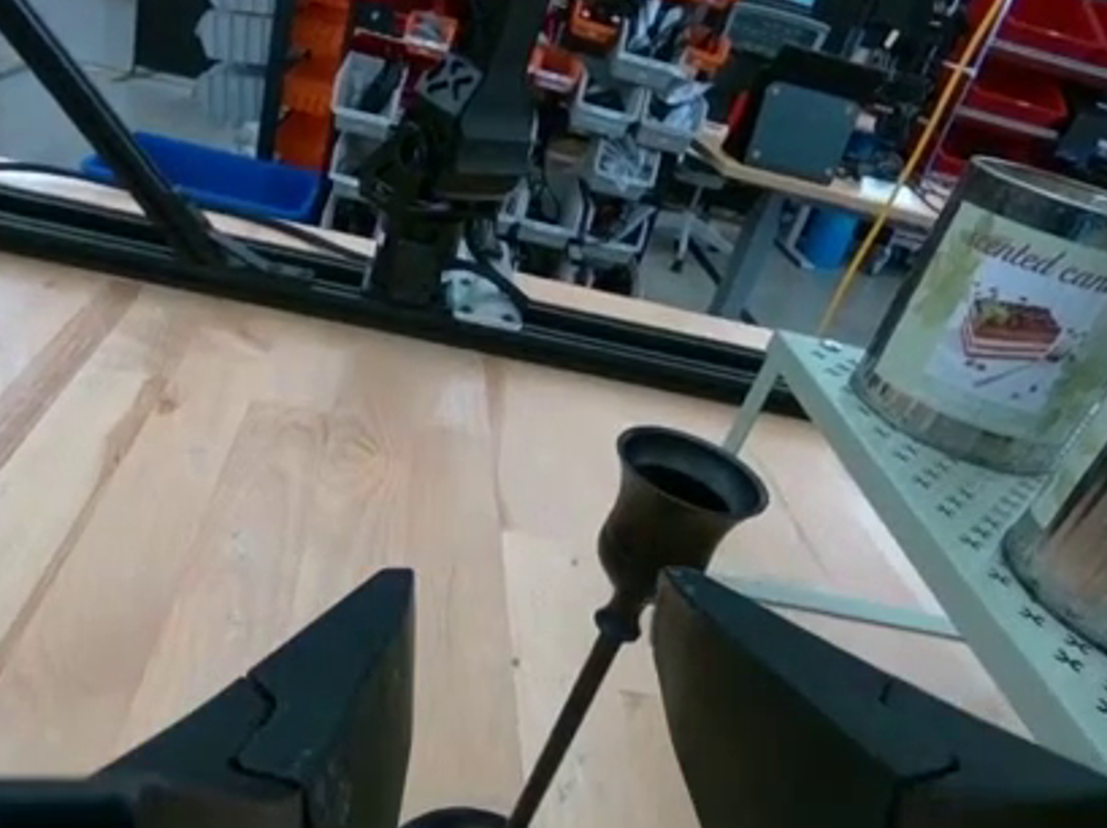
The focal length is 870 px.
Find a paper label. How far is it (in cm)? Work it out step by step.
Location: (1032, 309)
Endpoints: (977, 425), (1069, 241)
Apparent span = √((1069 − 977)² + (425 − 241)²) = 206 px
Real span ≈ 6.2 cm
Depth = focal length × real span ÷ apparent span = 870 × 6.2 ÷ 206 = 26.2 cm
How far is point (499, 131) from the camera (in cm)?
54.3
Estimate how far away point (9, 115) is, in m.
3.252
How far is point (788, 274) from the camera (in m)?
3.910
